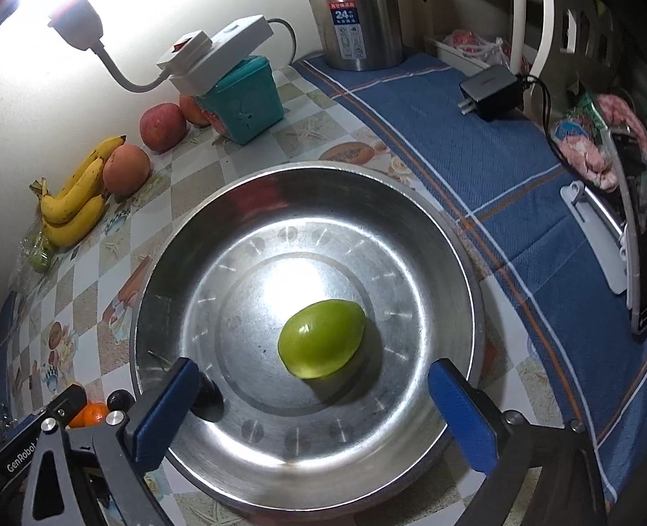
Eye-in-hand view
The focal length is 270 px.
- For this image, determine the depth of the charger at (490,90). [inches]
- 8.0 inches
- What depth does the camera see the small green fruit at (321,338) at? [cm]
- 13.5 centimeters
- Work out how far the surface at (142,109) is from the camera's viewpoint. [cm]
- 32.2 centimeters
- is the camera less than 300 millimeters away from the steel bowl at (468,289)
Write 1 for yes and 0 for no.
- 1
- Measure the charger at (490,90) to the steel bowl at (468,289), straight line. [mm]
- 233 millimeters
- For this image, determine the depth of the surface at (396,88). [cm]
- 28.4 centimeters
